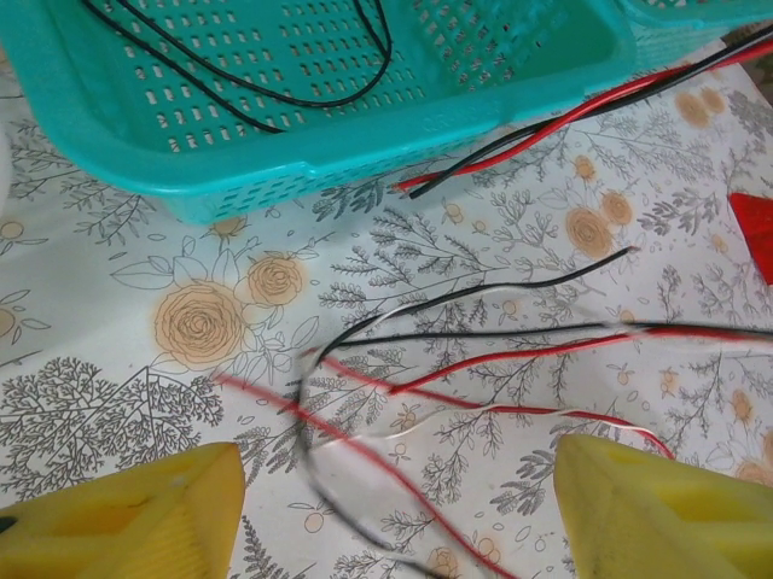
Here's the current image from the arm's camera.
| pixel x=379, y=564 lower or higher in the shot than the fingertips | lower |
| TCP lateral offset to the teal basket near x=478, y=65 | 54 millimeters right |
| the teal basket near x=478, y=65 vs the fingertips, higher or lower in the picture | higher |
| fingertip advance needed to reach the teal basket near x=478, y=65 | 263 millimeters |
